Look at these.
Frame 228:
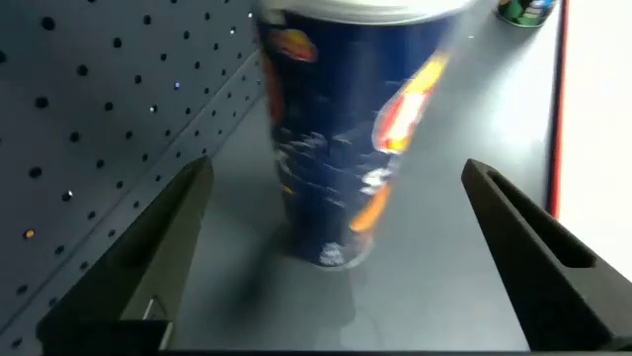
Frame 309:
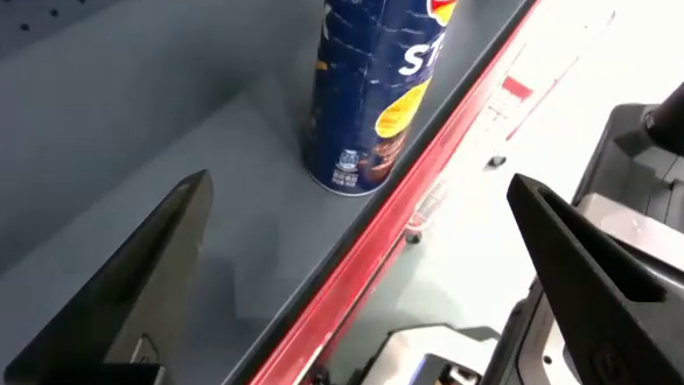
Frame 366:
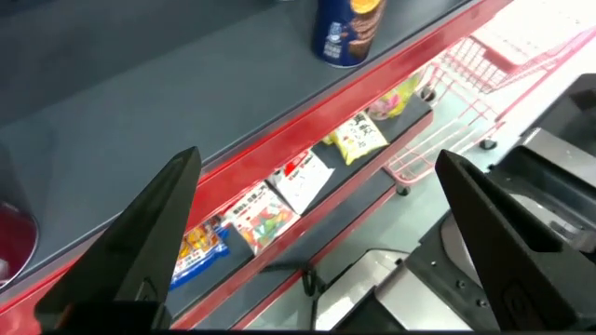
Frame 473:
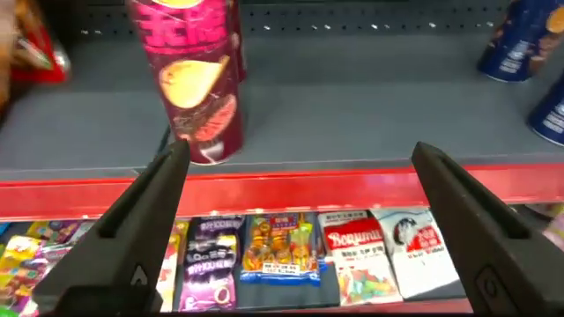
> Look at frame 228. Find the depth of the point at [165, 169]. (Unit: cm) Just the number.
25.7
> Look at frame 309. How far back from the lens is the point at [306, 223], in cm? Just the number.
25.4
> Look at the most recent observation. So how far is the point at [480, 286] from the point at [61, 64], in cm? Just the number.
47.6
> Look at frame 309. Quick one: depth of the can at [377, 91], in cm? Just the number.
19.2
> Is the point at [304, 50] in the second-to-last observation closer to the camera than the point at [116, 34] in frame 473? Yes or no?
Yes.
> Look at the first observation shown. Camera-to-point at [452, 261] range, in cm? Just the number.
24.8
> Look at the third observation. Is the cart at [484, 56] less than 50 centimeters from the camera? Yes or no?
No.
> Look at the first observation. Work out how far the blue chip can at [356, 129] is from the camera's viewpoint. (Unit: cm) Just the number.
11.4
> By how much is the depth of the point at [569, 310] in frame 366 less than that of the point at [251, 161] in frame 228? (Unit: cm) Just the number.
24.0
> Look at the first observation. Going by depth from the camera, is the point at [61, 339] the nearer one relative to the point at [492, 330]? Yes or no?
Yes.
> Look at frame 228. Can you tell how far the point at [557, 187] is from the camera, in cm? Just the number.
28.3
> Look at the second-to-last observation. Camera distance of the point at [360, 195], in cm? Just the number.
115.0
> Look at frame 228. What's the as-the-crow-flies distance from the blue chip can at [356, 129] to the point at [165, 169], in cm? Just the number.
19.6
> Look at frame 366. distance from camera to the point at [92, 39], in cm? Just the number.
32.1
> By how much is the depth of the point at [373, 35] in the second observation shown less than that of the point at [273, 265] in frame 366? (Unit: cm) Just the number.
84.0
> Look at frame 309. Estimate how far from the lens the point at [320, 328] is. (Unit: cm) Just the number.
23.8
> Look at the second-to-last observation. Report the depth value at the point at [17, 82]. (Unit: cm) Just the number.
28.8
